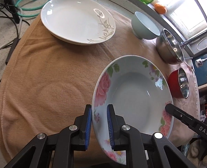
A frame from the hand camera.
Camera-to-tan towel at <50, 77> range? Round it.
7 in
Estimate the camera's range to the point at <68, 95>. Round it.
7 in
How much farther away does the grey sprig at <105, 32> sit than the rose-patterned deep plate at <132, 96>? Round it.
2 in
